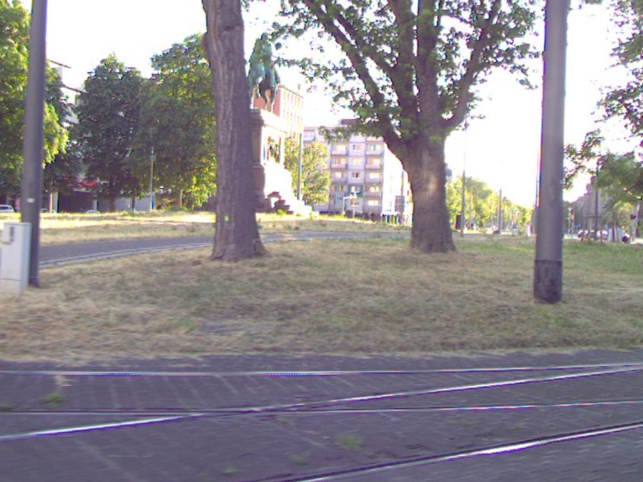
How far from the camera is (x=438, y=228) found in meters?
19.1

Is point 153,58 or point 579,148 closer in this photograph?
point 579,148

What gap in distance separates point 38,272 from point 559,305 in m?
8.61

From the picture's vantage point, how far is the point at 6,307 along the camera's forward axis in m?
10.0

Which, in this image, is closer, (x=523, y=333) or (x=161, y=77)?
(x=523, y=333)

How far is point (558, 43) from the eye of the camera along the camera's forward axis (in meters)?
12.2

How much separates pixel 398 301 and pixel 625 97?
3641cm

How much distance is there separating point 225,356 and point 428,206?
36.7 ft

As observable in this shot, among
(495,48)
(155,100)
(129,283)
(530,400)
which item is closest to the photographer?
(530,400)

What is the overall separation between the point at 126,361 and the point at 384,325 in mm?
3522

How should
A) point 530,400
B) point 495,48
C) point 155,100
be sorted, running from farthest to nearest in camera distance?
point 155,100
point 495,48
point 530,400

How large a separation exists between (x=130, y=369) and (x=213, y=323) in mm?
1989

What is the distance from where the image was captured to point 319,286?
1227cm

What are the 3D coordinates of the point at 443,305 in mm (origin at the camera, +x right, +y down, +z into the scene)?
(1664, 852, 11696)

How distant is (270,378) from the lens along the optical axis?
8167mm

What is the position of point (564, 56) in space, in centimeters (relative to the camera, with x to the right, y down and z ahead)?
(345, -256, 1209)

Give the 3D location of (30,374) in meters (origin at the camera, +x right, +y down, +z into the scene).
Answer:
(-2.77, 1.22, 7.46)

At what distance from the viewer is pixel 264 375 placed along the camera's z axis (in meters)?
8.23

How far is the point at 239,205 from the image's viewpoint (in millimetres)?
13112

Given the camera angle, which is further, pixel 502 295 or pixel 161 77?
pixel 161 77

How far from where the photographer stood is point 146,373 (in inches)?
310

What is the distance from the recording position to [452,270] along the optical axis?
1749cm

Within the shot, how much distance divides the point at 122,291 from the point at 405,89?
10.6 metres
